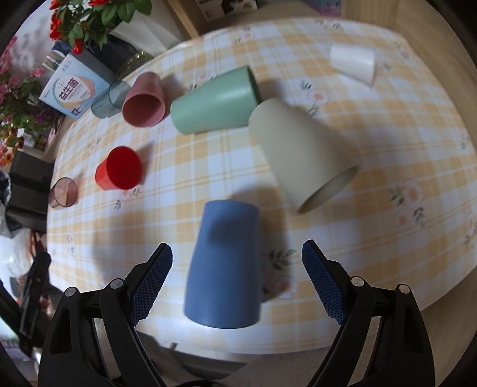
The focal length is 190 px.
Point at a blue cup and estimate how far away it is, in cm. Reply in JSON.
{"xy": [224, 265], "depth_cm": 13.4}
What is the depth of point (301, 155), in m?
0.133
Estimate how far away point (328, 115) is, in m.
0.197
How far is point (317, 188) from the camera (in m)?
0.120
